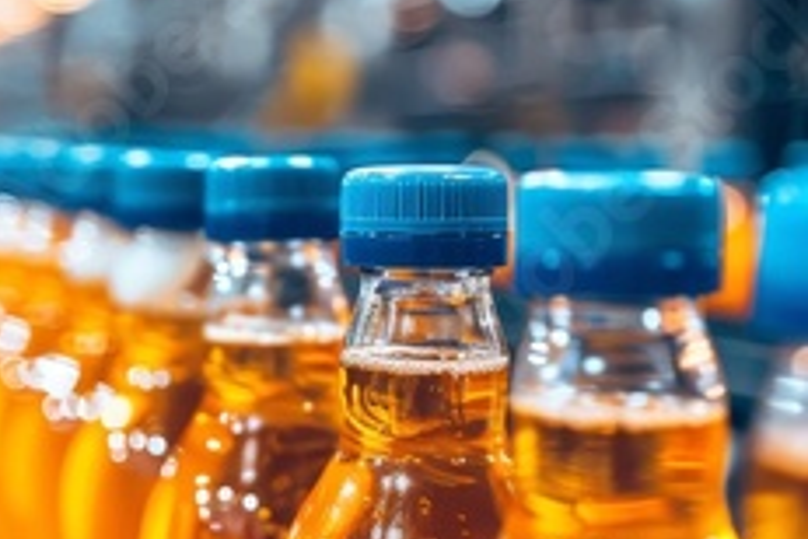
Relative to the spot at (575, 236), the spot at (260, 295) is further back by eight inches.
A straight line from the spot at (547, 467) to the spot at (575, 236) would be two inches long.
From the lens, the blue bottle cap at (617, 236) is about twenty inches away.
